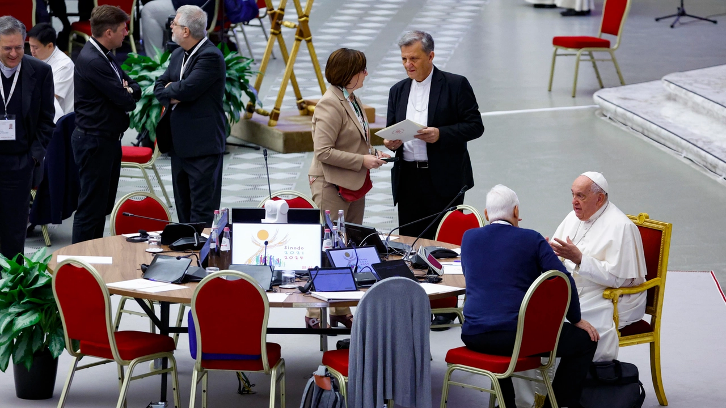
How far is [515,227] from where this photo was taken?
7.90 metres

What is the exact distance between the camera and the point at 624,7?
22.2 m

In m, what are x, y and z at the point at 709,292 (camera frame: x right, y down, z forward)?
(2.25, 0.58, 11.89)

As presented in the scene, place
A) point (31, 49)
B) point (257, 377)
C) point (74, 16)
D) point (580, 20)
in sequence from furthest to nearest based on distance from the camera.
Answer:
point (580, 20) → point (74, 16) → point (31, 49) → point (257, 377)

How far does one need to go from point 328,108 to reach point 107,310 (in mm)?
2703

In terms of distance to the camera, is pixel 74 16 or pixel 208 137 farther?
pixel 74 16

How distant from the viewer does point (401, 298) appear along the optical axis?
7473 millimetres

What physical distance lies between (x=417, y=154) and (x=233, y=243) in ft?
8.54

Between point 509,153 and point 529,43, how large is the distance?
10.2m

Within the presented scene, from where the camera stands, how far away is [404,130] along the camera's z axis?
1037cm

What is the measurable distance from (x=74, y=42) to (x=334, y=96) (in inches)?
632

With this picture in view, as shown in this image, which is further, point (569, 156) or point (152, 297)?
point (569, 156)

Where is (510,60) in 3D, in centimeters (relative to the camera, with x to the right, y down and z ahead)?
(213, -208, 2659)

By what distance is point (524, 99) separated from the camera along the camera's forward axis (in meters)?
22.7

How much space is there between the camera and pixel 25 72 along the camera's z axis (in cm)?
1109

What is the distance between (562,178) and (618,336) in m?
8.15

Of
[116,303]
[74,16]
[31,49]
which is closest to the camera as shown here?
[116,303]

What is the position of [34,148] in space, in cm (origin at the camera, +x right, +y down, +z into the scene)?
(-202, -34, 1127)

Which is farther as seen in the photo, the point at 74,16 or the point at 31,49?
the point at 74,16

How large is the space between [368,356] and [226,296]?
0.64 meters

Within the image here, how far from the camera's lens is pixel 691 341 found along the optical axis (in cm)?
1045

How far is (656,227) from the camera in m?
8.97

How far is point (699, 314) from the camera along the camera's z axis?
11.2m
